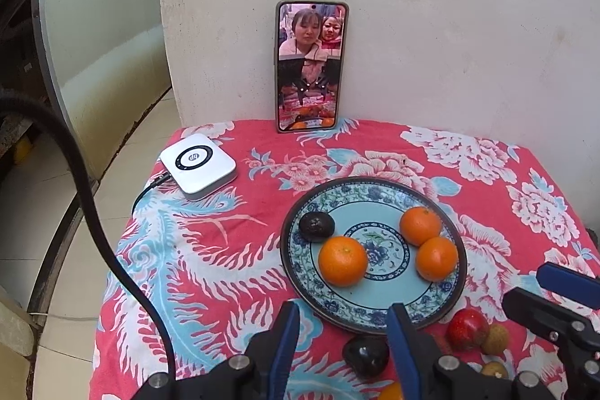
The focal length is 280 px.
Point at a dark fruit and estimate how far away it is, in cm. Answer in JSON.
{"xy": [317, 226], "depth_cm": 20.5}
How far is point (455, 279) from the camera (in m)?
0.202
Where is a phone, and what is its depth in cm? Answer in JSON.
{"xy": [311, 66], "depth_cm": 25.9}
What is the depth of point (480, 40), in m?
0.250
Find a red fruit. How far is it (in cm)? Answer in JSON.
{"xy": [467, 329], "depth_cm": 16.0}
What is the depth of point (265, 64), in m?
0.264
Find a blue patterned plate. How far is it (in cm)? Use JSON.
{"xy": [436, 305], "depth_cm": 18.8}
